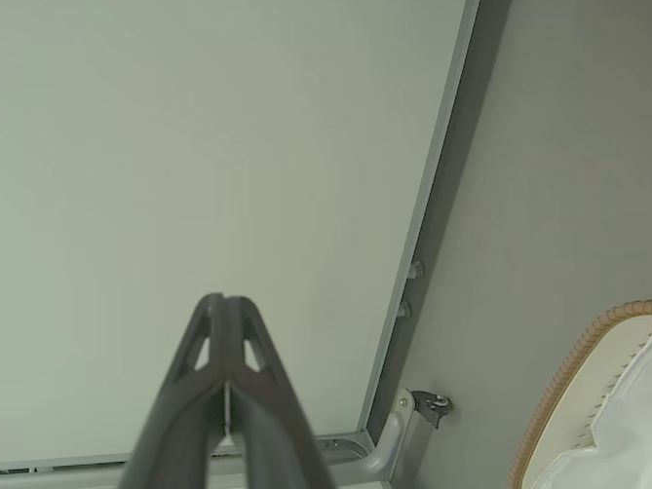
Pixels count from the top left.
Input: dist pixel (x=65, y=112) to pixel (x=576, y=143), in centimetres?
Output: 65.7 centimetres.
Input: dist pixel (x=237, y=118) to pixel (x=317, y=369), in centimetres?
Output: 52.1 centimetres.
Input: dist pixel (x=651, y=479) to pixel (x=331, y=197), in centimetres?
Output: 52.4 centimetres.
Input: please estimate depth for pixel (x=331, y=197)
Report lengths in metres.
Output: 0.800 metres.
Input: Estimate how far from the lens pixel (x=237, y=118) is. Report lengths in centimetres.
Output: 69.9 centimetres.
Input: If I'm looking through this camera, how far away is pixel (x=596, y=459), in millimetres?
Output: 498 millimetres.
